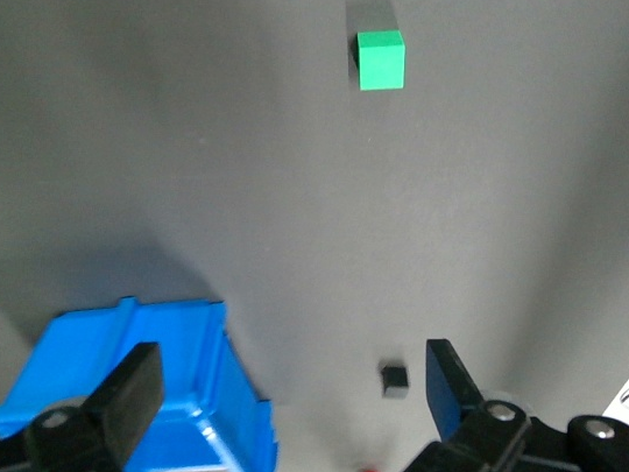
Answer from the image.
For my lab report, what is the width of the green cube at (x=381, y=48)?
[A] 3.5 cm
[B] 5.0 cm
[A] 3.5 cm
